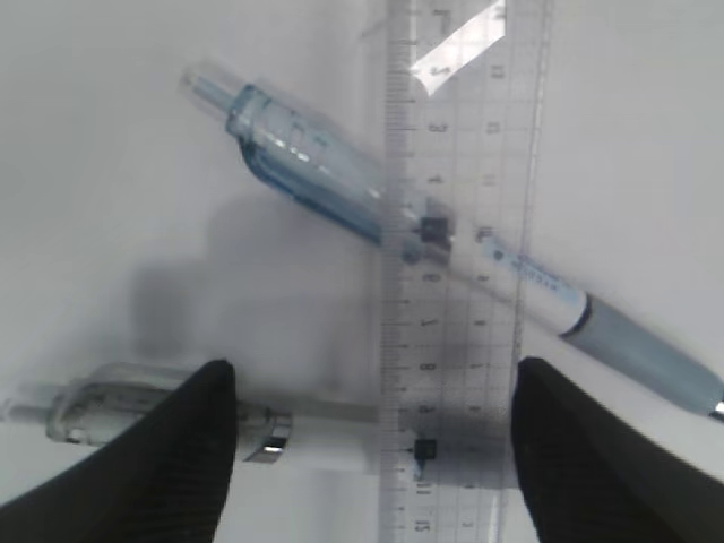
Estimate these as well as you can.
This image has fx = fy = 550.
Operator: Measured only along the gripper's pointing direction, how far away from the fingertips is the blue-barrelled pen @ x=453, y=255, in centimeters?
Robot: Approximately 0.5 centimeters.
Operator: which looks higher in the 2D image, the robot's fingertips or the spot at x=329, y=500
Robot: The robot's fingertips.
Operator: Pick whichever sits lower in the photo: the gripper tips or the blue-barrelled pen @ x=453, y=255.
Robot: The gripper tips.
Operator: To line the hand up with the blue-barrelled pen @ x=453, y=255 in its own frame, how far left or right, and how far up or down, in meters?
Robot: Right 0.016 meters, up 0.032 meters.
